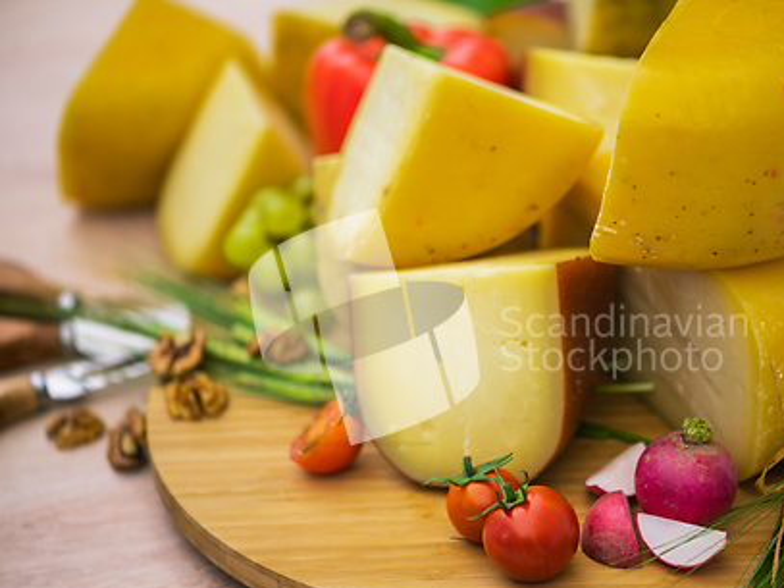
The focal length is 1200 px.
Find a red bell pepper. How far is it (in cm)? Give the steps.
Position in the image: (361, 60)
Opposite edges: (305, 93), (497, 41)
Size in pixels = √((497 - 305)² + (93 - 41)²) = 199 px
Real size ≈ 9.6 cm
Distance from the camera = focal length · real size / size in pixels = 1200 · 9.6 / 199 = 57.9 cm
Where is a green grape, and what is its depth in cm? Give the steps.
Position in the image: (245, 240)
Opposite edges: (237, 267), (255, 207)
Size in pixels = √((255 - 237)² + (267 - 207)²) = 63 px
Real size ≈ 2.9 cm
Distance from the camera = focal length · real size / size in pixels = 1200 · 2.9 / 63 = 55.2 cm
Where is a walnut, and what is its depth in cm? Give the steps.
Position in the image: (195, 398)
Opposite edges: (164, 398), (226, 396)
Size in pixels = √((226 - 164)² + (398 - 396)²) = 62 px
Real size ≈ 2.4 cm
Distance from the camera = focal length · real size / size in pixels = 1200 · 2.4 / 62 = 46.5 cm
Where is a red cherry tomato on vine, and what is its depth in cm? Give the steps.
Position in the image: (532, 534)
Opposite edges: (496, 563), (571, 506)
Size in pixels = √((571 - 496)² + (563 - 506)²) = 94 px
Real size ≈ 3.0 cm
Distance from the camera = focal length · real size / size in pixels = 1200 · 3.0 / 94 = 38.3 cm
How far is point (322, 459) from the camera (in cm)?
43.2
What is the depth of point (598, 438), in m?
0.456
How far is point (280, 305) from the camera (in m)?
0.523
